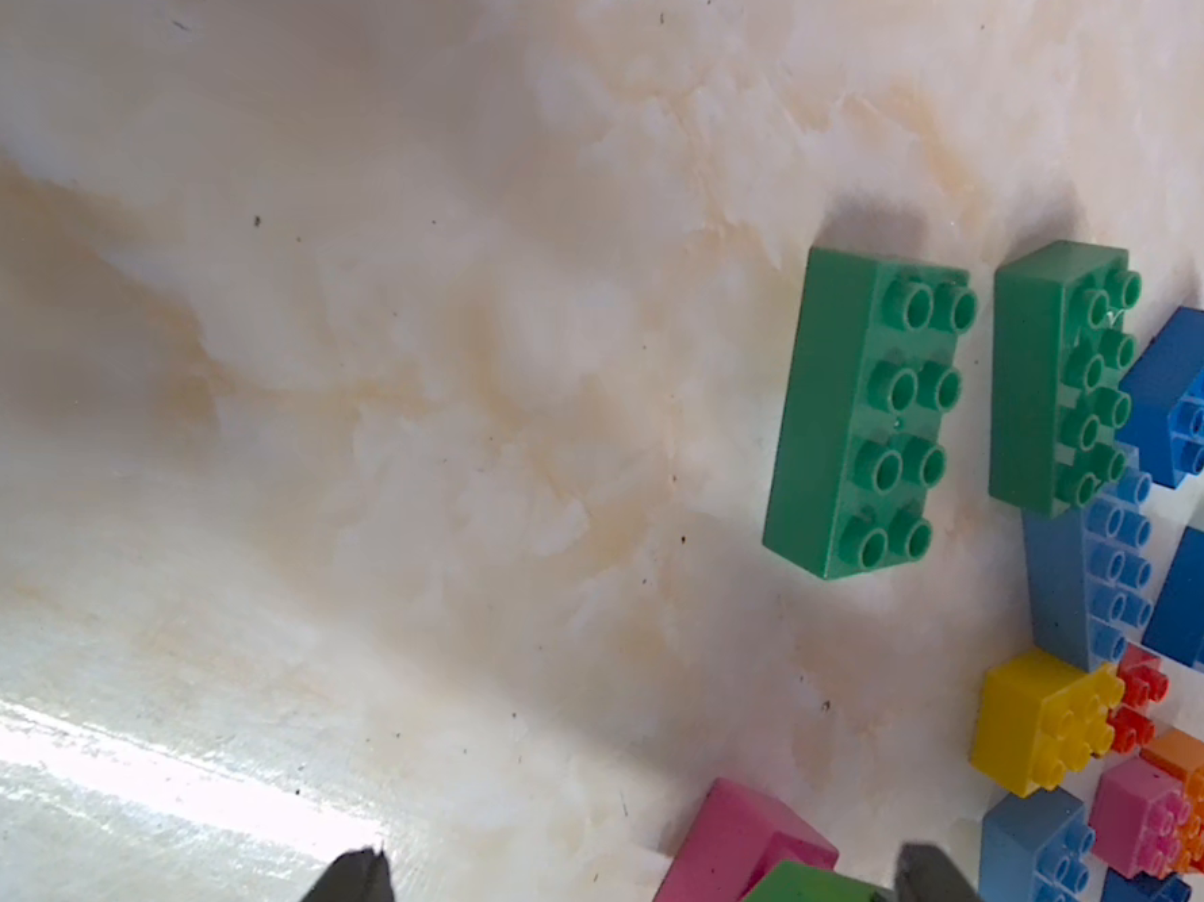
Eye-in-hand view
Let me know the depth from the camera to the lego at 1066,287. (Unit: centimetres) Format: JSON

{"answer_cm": 22.0}

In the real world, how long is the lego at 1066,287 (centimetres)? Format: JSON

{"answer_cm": 6.7}

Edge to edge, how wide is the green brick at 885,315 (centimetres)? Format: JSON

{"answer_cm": 3.5}

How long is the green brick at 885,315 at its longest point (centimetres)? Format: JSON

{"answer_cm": 6.1}

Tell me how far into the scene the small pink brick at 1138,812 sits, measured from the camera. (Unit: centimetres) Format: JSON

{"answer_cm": 34.8}

